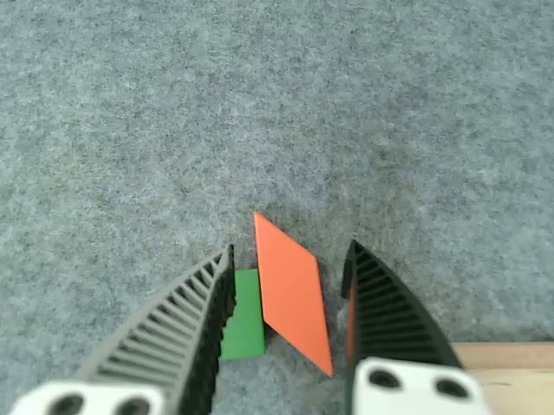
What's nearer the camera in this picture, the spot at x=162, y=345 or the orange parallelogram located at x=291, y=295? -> the spot at x=162, y=345
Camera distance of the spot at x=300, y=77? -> 20.5 cm
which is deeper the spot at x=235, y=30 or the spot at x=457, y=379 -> the spot at x=235, y=30
